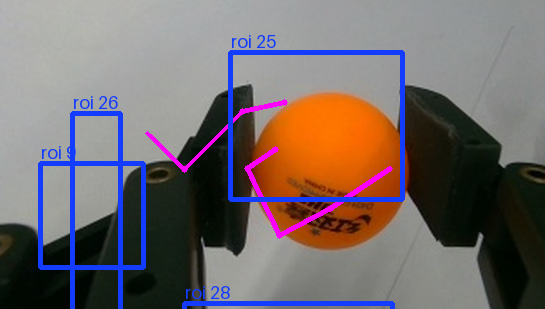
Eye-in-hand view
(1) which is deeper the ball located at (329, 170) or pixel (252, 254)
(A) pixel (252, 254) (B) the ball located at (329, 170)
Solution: (A)
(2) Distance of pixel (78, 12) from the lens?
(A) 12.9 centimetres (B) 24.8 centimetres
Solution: (B)
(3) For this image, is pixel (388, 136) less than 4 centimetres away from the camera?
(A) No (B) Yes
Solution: (A)
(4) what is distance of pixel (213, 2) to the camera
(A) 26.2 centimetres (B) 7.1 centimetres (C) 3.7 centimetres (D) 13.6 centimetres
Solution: (A)
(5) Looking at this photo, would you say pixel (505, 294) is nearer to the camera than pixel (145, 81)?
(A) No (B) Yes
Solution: (B)
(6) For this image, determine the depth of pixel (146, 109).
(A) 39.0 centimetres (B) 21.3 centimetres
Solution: (B)
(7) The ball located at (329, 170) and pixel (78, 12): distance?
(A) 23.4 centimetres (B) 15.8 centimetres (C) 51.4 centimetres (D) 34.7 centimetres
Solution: (A)
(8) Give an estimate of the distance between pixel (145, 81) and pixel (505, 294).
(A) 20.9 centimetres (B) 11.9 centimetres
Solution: (A)
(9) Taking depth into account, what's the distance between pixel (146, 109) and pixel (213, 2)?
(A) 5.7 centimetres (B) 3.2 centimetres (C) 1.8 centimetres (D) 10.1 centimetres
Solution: (D)
